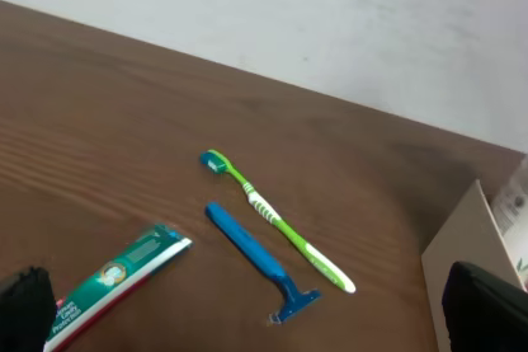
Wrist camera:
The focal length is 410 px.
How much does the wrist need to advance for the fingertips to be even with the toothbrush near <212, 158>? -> Estimated 28.1 cm.
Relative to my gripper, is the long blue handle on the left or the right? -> Hmm, left.
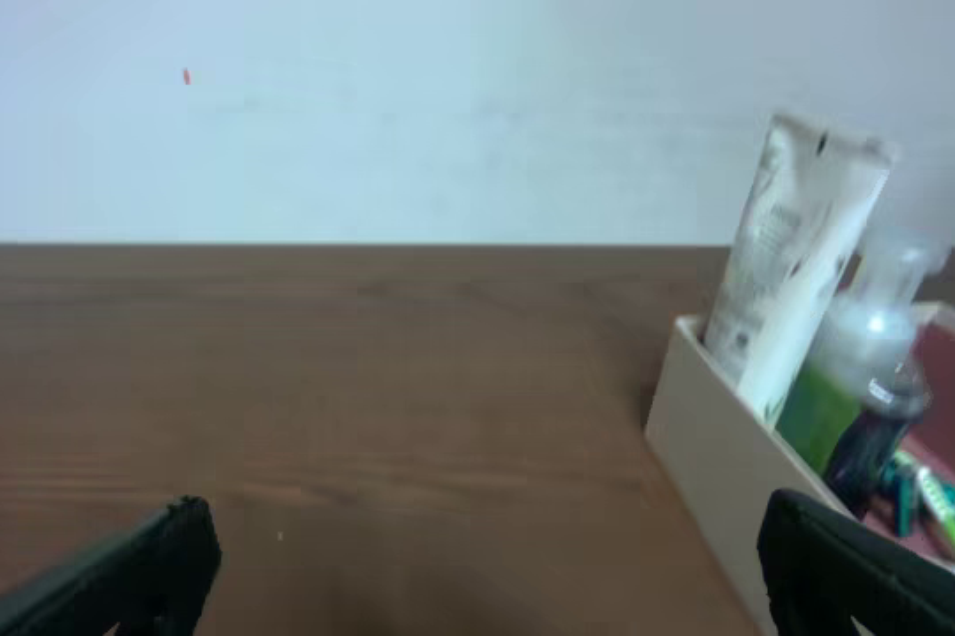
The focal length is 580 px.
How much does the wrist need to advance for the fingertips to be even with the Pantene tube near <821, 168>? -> Estimated 18.6 cm.
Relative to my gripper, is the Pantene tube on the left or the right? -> Hmm, right.
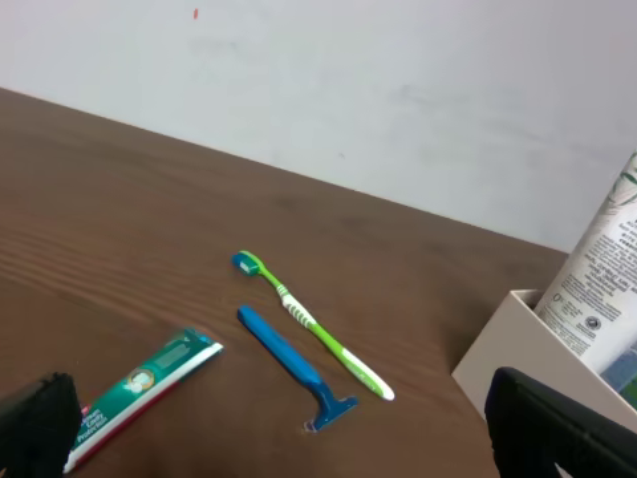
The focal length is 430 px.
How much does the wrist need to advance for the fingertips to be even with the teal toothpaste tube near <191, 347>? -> Estimated 16.4 cm.
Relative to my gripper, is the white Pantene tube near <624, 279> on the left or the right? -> Hmm, right.
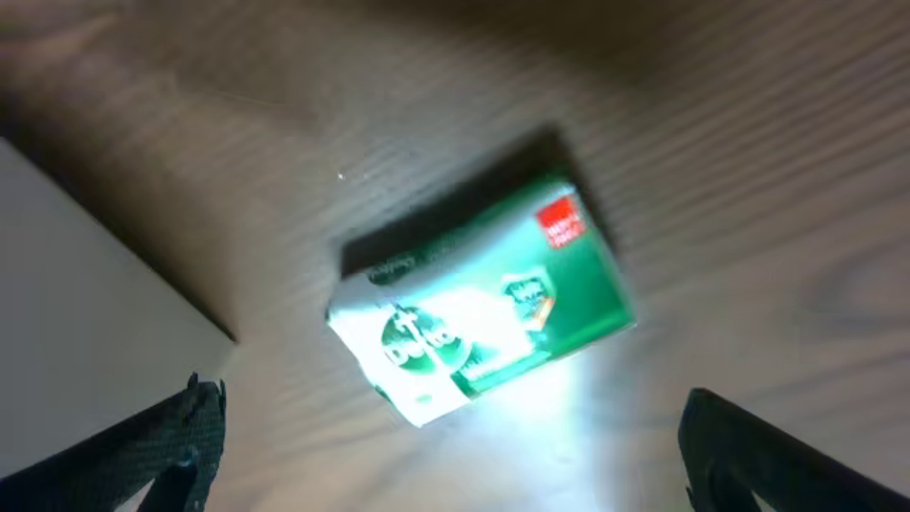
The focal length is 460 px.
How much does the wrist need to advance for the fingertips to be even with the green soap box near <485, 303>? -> Estimated 4.8 cm.
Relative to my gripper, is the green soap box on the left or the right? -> Hmm, right.
